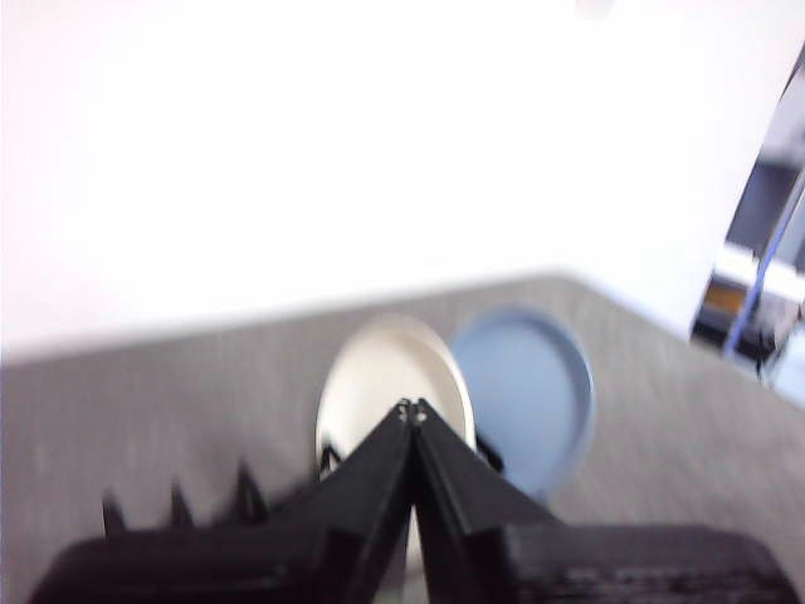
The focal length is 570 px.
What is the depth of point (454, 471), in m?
0.095
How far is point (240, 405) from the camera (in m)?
0.682
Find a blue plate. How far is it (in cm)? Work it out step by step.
Location: (523, 368)
Endpoints: (505, 310), (559, 483)
Size in the image = sqrt((559 - 505)^2 + (483 - 310)^2) = 181 px
Actual size: about 19.0 cm
Distance from the camera = focal length * actual size / size in the image = 570 * 19.0 / 181 = 59.8 cm
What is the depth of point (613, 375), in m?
0.859
